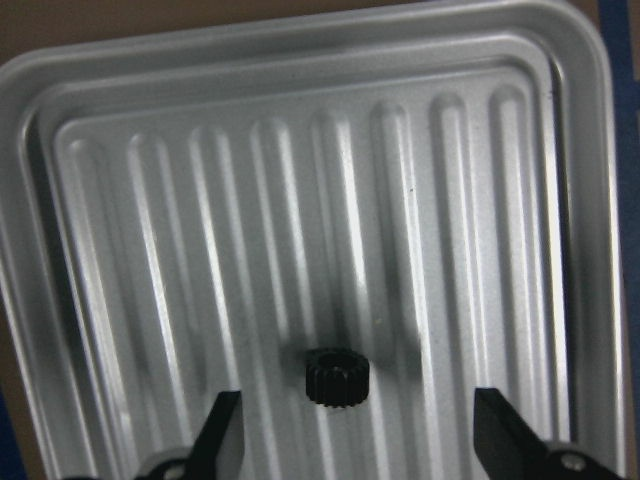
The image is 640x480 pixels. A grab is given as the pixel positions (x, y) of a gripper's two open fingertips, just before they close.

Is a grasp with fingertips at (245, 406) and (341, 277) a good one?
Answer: No

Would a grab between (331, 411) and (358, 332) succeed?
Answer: Yes

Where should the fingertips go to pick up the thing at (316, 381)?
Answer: [[335, 418], [336, 324]]

